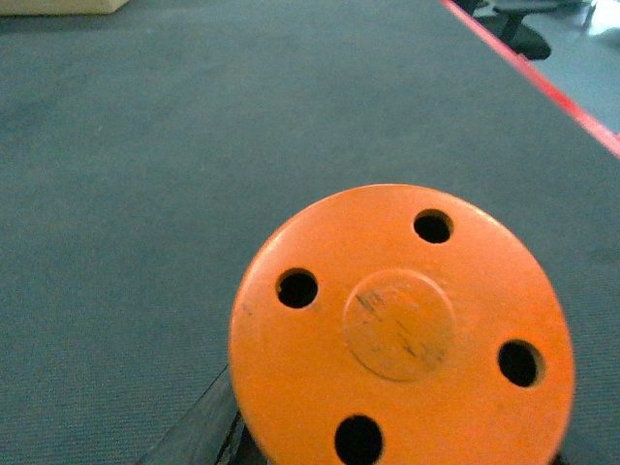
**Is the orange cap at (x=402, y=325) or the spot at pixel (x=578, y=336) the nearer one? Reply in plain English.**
Comparing how far the orange cap at (x=402, y=325) and the spot at pixel (x=578, y=336) are from the camera, the nearer is the orange cap at (x=402, y=325).

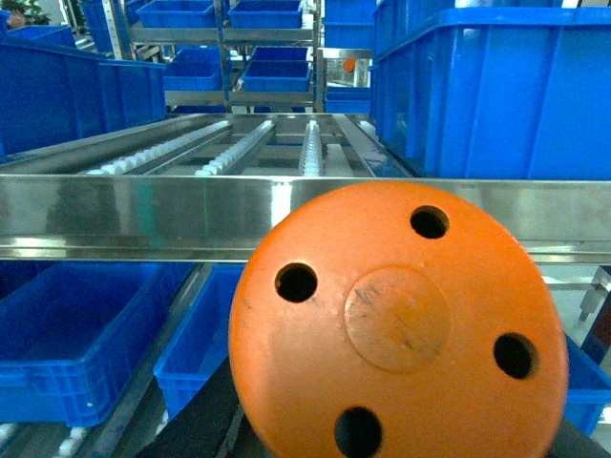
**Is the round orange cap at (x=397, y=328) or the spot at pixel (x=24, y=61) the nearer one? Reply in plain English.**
Comparing how far the round orange cap at (x=397, y=328) and the spot at pixel (x=24, y=61) are from the camera, the nearer is the round orange cap at (x=397, y=328).

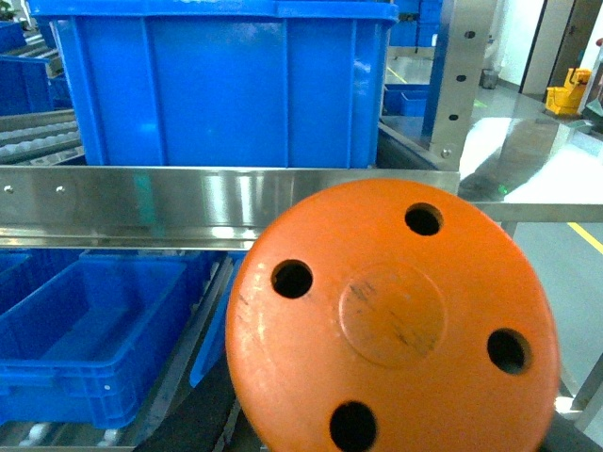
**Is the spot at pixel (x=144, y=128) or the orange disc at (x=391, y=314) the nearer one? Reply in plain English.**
Comparing how far the spot at pixel (x=144, y=128) and the orange disc at (x=391, y=314) are from the camera, the nearer is the orange disc at (x=391, y=314).

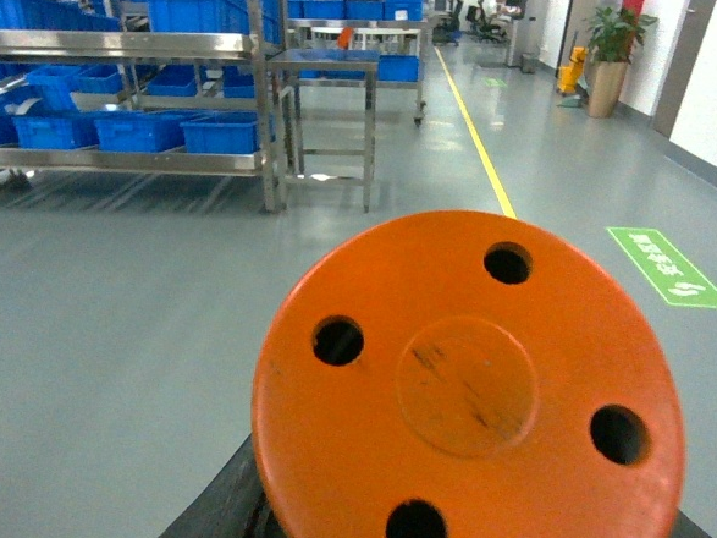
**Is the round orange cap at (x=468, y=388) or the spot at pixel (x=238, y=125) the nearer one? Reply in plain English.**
Comparing how far the round orange cap at (x=468, y=388) and the spot at pixel (x=238, y=125) are from the camera, the nearer is the round orange cap at (x=468, y=388).

